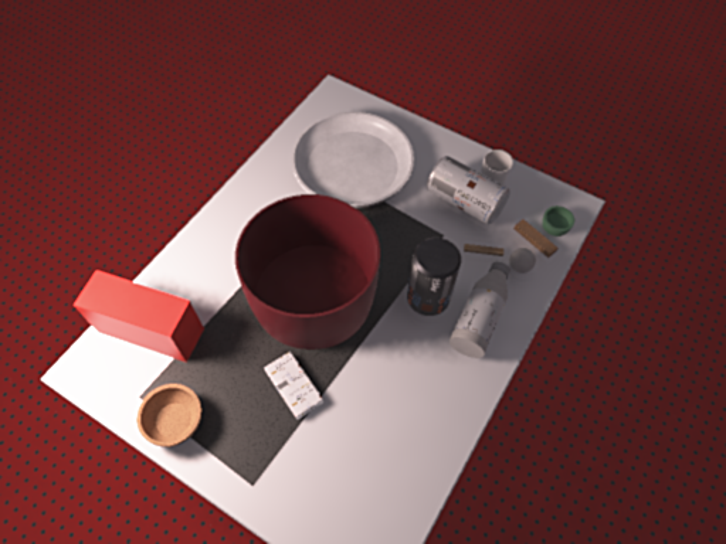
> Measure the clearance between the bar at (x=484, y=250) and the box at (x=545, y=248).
44 millimeters
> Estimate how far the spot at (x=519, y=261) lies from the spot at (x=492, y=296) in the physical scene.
89 millimeters
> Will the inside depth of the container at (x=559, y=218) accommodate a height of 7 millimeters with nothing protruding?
yes
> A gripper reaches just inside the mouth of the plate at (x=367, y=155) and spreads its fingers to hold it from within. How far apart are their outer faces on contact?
199 millimeters
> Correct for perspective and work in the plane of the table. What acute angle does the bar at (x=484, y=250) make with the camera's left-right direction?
8 deg
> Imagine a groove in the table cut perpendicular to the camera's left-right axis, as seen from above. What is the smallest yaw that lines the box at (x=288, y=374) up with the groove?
36 deg
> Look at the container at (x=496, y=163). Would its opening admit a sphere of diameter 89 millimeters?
no
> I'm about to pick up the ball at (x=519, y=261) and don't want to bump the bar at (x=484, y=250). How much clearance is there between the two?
13 millimeters
